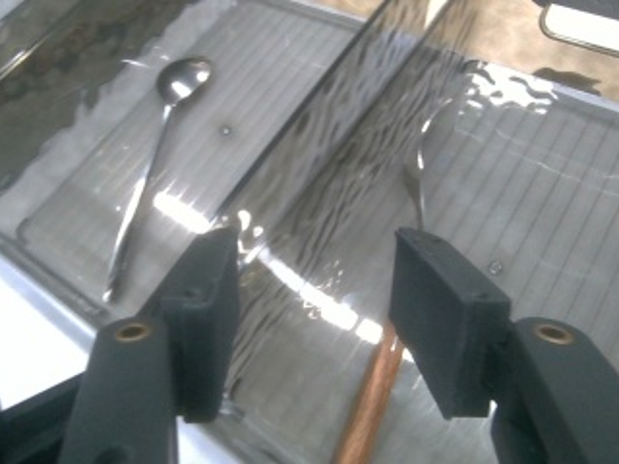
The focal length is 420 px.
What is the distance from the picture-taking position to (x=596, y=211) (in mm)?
226

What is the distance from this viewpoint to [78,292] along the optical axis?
226 mm

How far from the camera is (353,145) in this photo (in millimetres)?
177

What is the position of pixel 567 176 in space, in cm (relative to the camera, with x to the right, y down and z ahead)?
(13.9, -3.0, 23.7)

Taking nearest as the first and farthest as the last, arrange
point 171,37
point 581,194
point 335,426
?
1. point 335,426
2. point 581,194
3. point 171,37

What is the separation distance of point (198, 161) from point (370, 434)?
0.179 m

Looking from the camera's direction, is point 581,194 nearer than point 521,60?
Yes

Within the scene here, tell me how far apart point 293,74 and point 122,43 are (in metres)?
0.118

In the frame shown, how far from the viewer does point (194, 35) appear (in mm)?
311

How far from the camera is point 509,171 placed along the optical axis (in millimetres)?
241

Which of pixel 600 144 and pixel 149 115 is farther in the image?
pixel 149 115

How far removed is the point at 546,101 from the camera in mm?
262

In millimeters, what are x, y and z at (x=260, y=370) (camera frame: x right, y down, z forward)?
(-24, 66, 200)

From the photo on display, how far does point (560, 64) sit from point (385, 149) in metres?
0.125

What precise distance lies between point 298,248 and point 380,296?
0.055m

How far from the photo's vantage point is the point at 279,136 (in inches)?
6.66

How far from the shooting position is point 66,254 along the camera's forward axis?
23.7cm

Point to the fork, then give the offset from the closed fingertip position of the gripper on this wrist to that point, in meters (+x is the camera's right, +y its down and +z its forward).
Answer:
[422, 182], offset (0.062, -0.034, 0.127)
